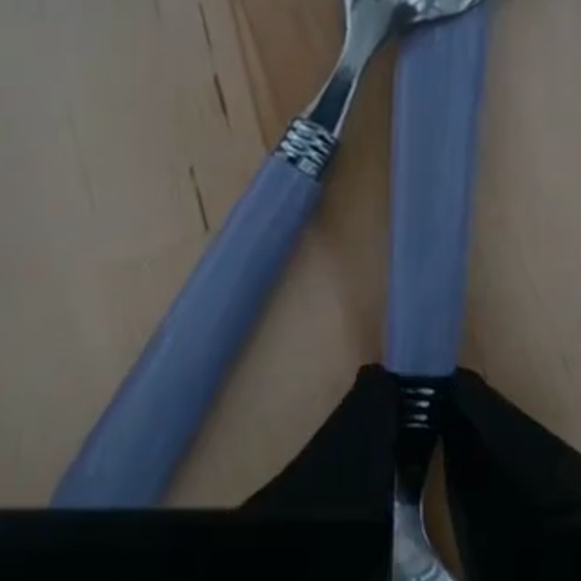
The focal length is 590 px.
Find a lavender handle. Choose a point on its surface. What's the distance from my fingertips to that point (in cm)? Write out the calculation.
Where the fingertips would meet: pixel (429, 403), depth ≈ 11.0 cm
Lavender handle: pixel (140, 438), depth ≈ 9.1 cm
Forward = object depth − fingertip depth = 9.1 − 11.0 = -1.9 cm
Right of the fingertips ≈ -4.7 cm
Down from the fingertips ≈ 0.2 cm
Total distance = √(forward² + right² + down²) = √((-1.9)² + (-4.7)² + 0.2²) = 5.1 cm
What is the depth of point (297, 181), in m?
0.09
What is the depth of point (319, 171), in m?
0.09
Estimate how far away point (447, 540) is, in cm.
9.5
